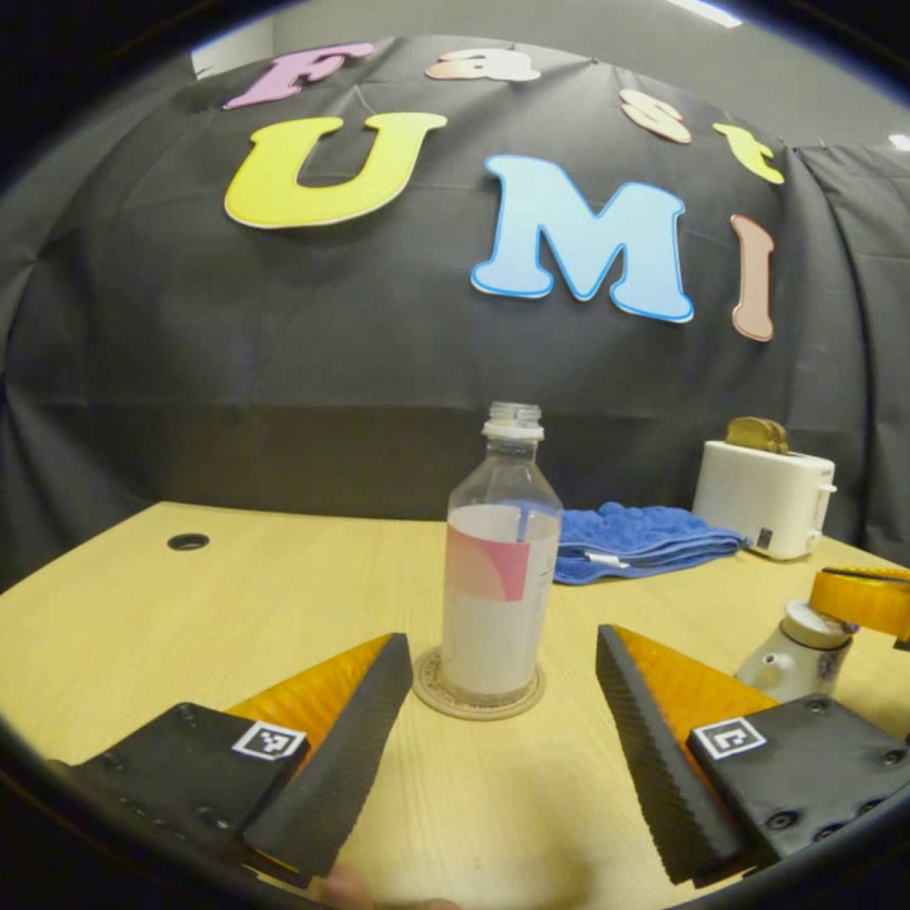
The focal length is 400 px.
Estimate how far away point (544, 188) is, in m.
0.513
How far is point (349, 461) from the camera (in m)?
0.545
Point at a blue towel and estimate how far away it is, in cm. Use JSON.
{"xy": [642, 541], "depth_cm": 49.7}
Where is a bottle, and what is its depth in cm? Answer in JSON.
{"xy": [502, 541], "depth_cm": 20.0}
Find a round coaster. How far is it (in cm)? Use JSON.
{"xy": [429, 686], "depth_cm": 23.3}
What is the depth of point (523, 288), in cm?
54.7
